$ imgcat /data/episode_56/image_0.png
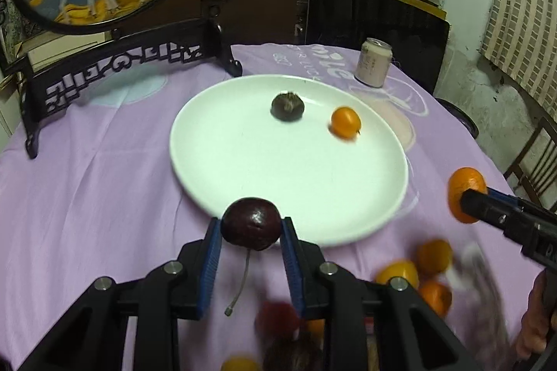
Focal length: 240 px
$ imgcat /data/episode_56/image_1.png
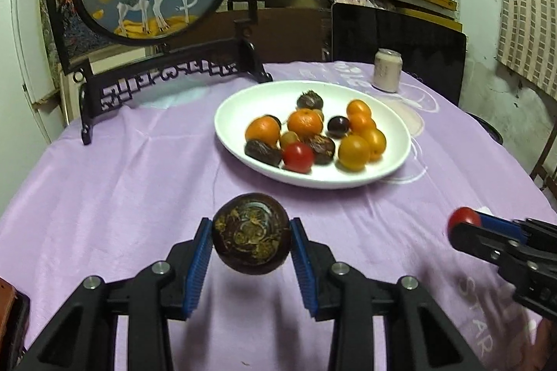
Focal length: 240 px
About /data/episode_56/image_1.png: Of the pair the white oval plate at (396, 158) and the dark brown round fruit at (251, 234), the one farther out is the white oval plate.
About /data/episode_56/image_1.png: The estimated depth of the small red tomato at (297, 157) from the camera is 23.2 cm.
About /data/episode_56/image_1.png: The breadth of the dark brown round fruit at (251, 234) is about 3.7 cm.
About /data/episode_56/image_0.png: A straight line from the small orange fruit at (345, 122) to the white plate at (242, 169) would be 13.5 cm long.
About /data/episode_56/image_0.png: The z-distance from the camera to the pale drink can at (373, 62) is 38.0 cm.
